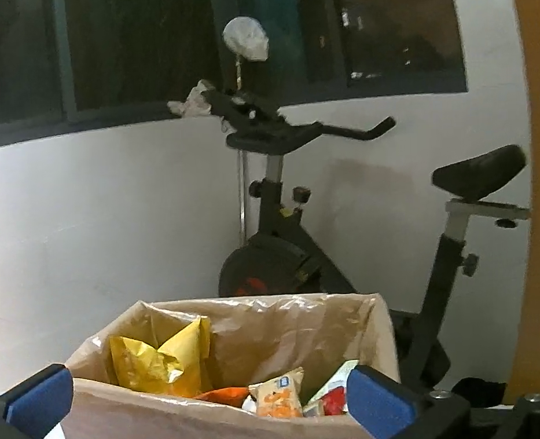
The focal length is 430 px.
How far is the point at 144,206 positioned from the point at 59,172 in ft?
1.07

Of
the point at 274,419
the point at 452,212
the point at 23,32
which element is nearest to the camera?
the point at 274,419

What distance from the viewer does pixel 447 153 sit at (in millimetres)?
1193

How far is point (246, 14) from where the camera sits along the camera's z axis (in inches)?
70.57

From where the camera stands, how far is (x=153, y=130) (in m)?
1.46

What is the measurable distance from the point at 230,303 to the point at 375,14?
1.25m

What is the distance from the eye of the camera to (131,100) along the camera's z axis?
4.955 feet

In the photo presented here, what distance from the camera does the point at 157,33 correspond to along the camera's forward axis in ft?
5.21

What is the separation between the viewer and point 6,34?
3.836ft

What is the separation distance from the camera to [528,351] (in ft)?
1.90

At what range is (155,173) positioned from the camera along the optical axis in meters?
1.47

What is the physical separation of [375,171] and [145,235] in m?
0.80

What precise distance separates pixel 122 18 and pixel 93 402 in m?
1.54

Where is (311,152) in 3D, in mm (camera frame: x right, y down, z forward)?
(150, -241, 1550)

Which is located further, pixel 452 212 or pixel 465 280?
pixel 465 280

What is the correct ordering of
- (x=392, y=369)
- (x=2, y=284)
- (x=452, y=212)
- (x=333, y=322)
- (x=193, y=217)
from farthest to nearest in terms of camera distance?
1. (x=193, y=217)
2. (x=2, y=284)
3. (x=452, y=212)
4. (x=333, y=322)
5. (x=392, y=369)

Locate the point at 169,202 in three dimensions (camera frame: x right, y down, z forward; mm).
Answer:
(-355, -61, 1509)

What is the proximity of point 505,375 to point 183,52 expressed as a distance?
1.68m

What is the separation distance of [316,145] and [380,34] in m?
0.46

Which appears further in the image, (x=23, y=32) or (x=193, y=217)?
(x=193, y=217)

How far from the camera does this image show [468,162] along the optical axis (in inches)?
34.29

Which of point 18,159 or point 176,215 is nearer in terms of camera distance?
point 18,159

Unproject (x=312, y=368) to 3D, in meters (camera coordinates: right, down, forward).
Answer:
(0.051, 0.167, 0.474)
